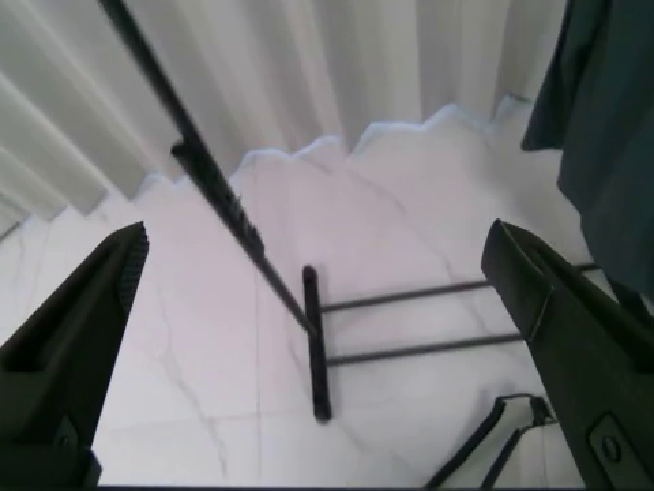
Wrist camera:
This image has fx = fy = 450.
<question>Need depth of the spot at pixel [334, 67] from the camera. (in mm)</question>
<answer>It's 1151 mm away.</answer>
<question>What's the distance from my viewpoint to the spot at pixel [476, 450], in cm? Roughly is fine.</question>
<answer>The camera is 96 cm from the spot at pixel [476, 450].</answer>
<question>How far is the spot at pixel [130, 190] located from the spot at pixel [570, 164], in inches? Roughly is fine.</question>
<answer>Close to 50 in.</answer>
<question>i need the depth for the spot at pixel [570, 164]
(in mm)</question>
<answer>About 708 mm from the camera.</answer>
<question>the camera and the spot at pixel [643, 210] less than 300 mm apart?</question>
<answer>No.</answer>
